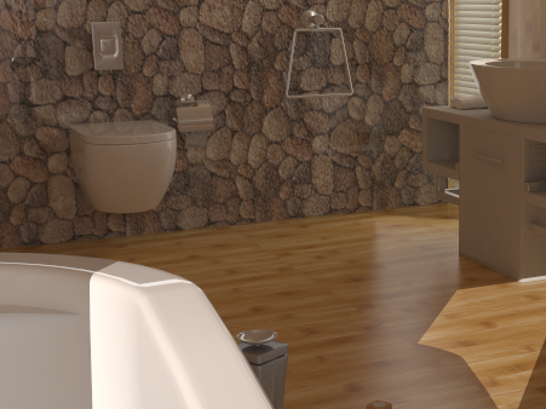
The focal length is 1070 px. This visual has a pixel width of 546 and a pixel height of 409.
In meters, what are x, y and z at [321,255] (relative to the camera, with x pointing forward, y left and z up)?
(4.37, -0.20, -0.21)

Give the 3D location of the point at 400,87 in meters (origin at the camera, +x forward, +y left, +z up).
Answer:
(5.15, -0.61, 0.56)

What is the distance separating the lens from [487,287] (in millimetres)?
3813

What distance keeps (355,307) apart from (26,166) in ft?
5.69

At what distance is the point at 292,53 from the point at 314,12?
25 cm

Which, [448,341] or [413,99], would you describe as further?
[413,99]

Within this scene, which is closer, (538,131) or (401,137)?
(538,131)

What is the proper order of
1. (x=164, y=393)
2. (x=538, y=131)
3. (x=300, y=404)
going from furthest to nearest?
(x=538, y=131)
(x=300, y=404)
(x=164, y=393)

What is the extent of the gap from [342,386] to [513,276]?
4.07ft

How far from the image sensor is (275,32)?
4.90 m

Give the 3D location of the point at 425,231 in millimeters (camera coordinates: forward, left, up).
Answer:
(4743, -679, -121)

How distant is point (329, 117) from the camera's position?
5.06 meters

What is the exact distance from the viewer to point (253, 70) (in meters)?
4.90

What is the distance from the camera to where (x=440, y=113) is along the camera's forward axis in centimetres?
435

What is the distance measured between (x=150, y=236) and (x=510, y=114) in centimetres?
175

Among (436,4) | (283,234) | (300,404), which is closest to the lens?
(300,404)

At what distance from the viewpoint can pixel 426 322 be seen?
344 centimetres

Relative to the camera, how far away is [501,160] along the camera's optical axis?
391 cm

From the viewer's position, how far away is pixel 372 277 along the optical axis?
4.01 m

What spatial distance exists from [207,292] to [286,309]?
1.24ft

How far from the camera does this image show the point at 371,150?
5160 millimetres

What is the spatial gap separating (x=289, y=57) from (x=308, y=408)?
7.82ft

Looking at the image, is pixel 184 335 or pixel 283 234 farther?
pixel 283 234
